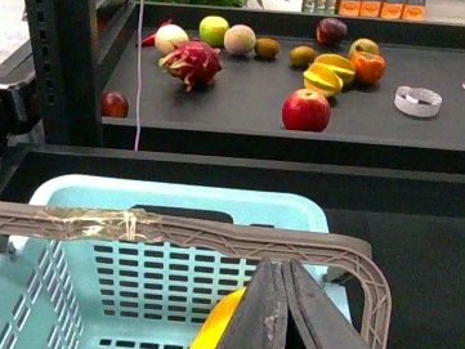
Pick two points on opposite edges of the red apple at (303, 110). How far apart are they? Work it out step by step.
Real span ≈ 9.5 cm
Opposite edges: (282, 110), (330, 110)
Span in the image = 330 - 282 = 48 px
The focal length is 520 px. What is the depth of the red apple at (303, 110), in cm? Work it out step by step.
Distance = focal length × real span / span in the image = 520 × 9.5 / 48 = 102.9 cm
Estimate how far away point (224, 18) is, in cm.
149.6
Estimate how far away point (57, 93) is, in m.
0.769
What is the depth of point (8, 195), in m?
0.728
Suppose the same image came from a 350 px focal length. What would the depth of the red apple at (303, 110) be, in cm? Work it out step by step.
Distance = focal length × real span / span in the image = 350 × 9.5 / 48 = 69.3 cm
